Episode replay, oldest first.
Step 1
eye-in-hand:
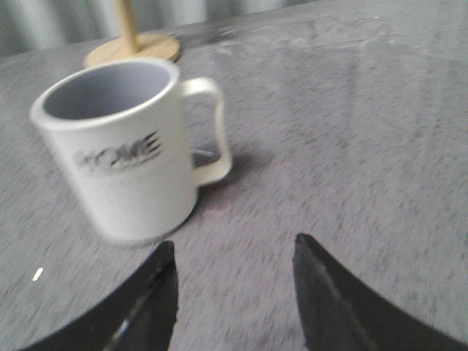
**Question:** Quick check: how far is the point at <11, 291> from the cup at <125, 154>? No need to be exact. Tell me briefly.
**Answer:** 0.12 m

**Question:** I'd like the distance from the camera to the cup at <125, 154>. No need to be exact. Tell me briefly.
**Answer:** It's about 0.19 m away.

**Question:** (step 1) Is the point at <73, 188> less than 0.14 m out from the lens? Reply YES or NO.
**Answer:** NO

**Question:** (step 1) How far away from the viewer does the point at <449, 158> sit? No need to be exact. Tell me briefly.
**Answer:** I'd say 0.26 m.

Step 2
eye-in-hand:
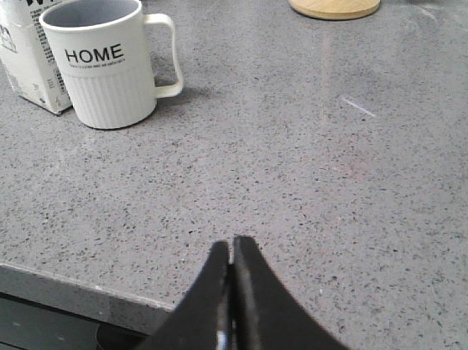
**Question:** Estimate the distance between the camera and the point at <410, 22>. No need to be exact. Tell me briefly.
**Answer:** About 0.50 m.

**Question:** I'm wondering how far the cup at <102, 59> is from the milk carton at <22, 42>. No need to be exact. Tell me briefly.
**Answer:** Close to 0.08 m.

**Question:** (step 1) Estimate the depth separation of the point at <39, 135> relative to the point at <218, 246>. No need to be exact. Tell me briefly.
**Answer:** By about 0.16 m.

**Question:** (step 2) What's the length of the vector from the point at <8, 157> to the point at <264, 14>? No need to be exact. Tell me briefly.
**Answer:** roughly 0.37 m

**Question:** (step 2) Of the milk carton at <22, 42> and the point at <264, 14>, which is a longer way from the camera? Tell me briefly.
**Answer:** The point at <264, 14> lies farther out.

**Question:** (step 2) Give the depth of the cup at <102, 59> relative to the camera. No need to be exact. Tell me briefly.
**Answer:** About 0.32 m.

